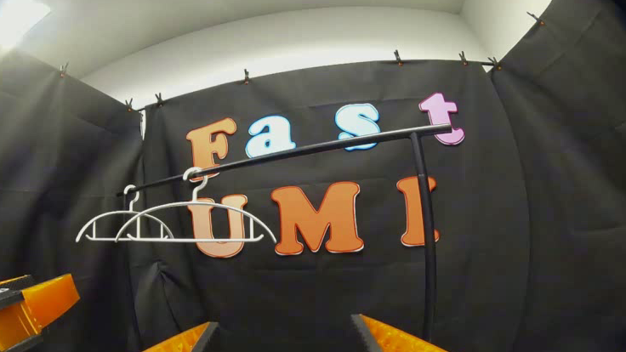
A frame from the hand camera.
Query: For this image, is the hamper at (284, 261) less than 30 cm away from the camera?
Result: not in this picture
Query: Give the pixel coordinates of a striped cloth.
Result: not in view
